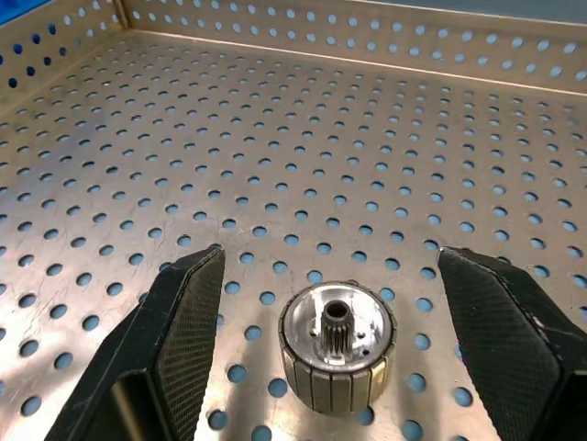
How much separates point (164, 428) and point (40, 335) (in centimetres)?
10.3

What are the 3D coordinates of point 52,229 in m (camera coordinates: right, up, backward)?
(-0.110, -0.004, -0.168)

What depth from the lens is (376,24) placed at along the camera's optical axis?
25.1 cm

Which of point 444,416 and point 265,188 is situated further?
point 265,188

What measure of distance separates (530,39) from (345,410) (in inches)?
9.98

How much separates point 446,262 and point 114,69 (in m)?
0.266

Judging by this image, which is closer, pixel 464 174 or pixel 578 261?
pixel 578 261

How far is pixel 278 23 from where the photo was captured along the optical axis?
269mm

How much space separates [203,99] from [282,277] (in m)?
0.145

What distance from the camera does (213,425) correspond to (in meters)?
0.115

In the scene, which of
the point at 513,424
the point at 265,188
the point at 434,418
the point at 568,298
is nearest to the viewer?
the point at 513,424

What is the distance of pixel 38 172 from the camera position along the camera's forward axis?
0.634 ft

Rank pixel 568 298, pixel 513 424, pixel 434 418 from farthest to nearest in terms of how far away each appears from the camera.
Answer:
1. pixel 568 298
2. pixel 434 418
3. pixel 513 424

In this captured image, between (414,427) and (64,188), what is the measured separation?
0.189m

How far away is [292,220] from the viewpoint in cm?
16.7

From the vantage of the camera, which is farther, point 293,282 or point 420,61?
point 420,61

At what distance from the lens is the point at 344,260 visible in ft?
0.502

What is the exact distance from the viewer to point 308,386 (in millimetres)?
105

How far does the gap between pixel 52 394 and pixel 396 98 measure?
0.231 meters

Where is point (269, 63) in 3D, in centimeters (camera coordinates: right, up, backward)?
(-1.3, 11.3, -26.1)

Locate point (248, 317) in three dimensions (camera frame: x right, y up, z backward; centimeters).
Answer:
(-1.5, -3.7, -13.7)

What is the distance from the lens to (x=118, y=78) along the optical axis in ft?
0.833

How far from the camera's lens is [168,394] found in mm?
62
